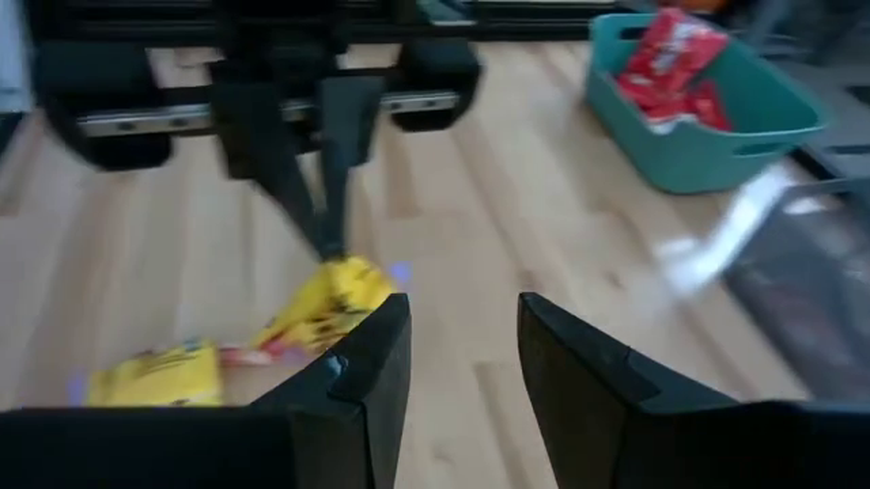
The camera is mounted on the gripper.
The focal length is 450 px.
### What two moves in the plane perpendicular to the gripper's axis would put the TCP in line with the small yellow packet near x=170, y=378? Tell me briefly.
Go 5.9 in left and 3.7 in down.

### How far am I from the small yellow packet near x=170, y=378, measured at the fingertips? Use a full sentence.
Measured at the fingertips, my distance to the small yellow packet near x=170, y=378 is 8.0 in.

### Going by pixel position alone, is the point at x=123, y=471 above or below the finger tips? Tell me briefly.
The point at x=123, y=471 appears below the finger tips in the photo.

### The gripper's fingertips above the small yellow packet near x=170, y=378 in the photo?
Yes.

